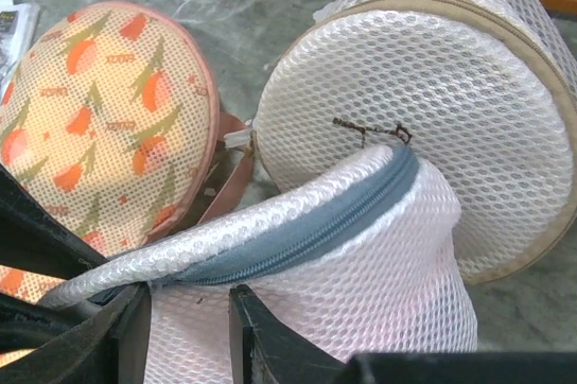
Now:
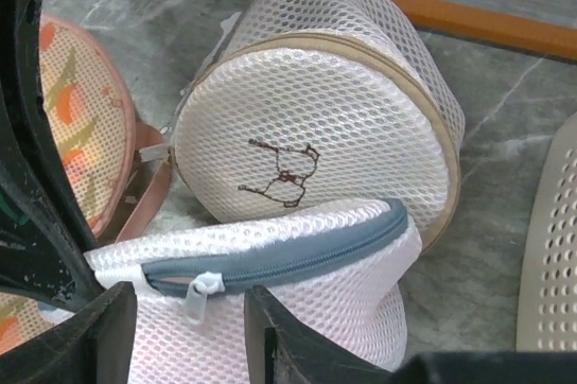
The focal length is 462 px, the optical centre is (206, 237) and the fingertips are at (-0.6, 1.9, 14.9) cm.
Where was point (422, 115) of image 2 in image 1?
[540, 84]
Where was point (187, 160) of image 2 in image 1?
[268, 143]
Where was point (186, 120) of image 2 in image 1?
[268, 98]
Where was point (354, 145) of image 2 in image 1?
[453, 123]
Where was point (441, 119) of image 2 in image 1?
[567, 90]
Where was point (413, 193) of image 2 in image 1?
[525, 186]
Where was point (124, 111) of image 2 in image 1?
[209, 100]
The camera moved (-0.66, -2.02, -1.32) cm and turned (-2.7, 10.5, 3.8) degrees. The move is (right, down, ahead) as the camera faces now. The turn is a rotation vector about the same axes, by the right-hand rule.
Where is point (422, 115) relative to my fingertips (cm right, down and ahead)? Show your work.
Same point in image 1: (540, 84)
Lens distortion: small
With the camera's turn undone = (540, 84) rotated by (2.7, -10.5, -3.8) degrees = (419, 59)
Shift in y = 59 - 115 = -56 px
Pixels from centre = 59 - 237 = -178 px
Depth = (focal length * move down - pixels from centre * move ahead) / shift = (462 * (-2.02) - (-178) * (-1.32)) / (-56) = (-933.24 - 234.96) / (-56) = -1168.2 / (-56) = 20.9 cm
Right of the camera ≈ 9.9 cm
Down from the camera ≈ -5.6 cm
Offset = (right, down, depth) - fingertips = (9.9, -5.6, 20.9) - (-0.6, 1.9, 14.9) = (10.5, -7.5, 6.0) cm
Is that point where the fingertips would close? no
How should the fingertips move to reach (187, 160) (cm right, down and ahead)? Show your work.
Same point in image 1: (268, 143)
Lens distortion: small
With the camera's turn undone = (268, 143) rotated by (2.7, -10.5, -3.8) degrees = (176, 120)
Shift in y = 120 - 160 = -40 px
Pixels from centre = 120 - 237 = -117 px
Depth = (focal length * move down - pixels from centre * move ahead) / shift = (462 * (-2.02) - (-117) * (-1.32)) / (-40) = (-933.24 - 154.44) / (-40) = -1087.68 / (-40) = 27.2 cm
Right of the camera = (x - centre x) * depth / focal length = (187 - 206) * 27.2 / 462 = -1.1 cm
Down from the camera = (y - centre y) * depth / focal length = (160 - 237) * 27.2 / 462 = -4.5 cm
Offset = (right, down, depth) - fingertips = (-1.1, -4.5, 27.2) - (-0.6, 1.9, 14.9) = (-0.5, -6.4, 12.3) cm
Is that point where the fingertips would close? no
